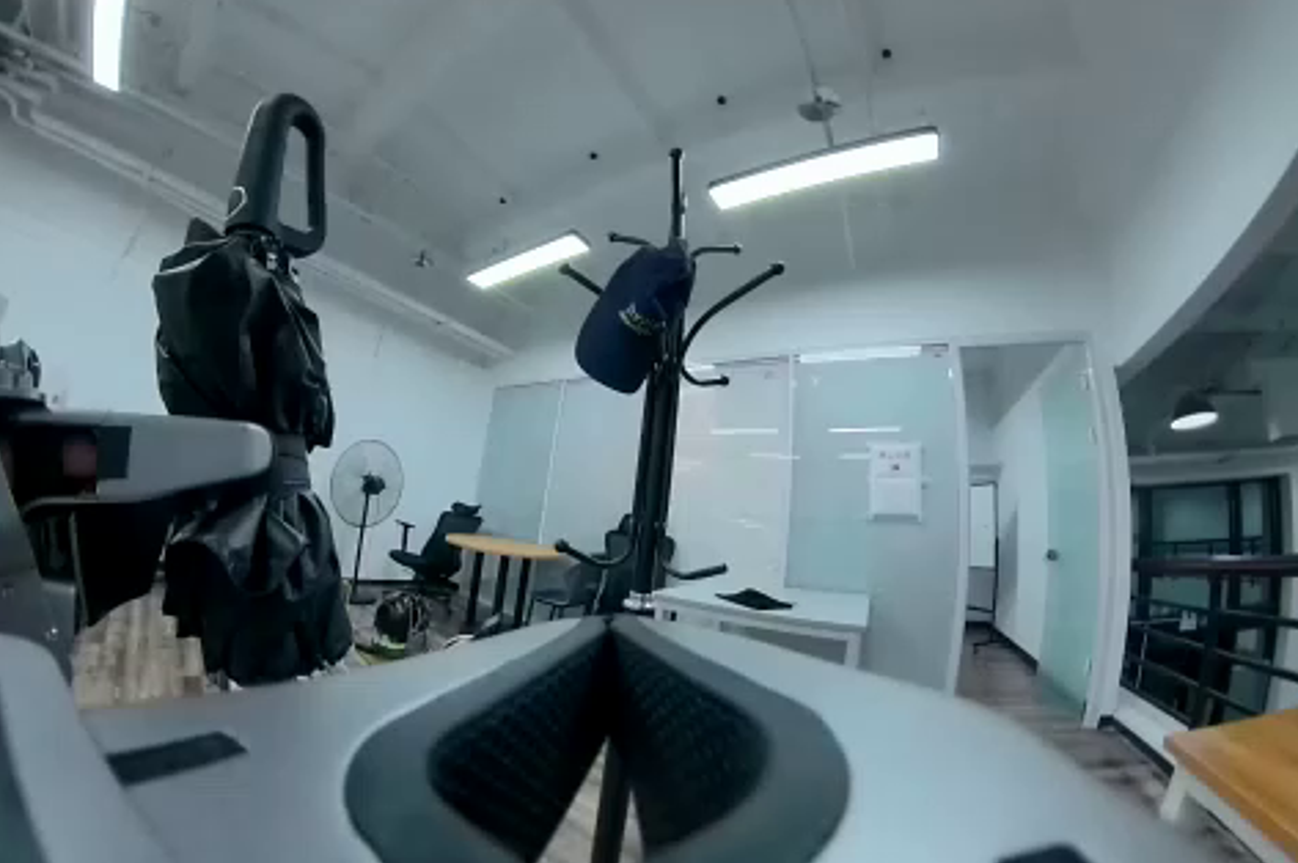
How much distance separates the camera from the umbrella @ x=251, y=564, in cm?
About 12.9 cm
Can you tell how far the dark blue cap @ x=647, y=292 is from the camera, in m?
About 0.577 m
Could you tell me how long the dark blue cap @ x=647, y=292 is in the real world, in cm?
About 23.1 cm
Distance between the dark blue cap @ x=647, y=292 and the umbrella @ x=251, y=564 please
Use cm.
About 54.0 cm
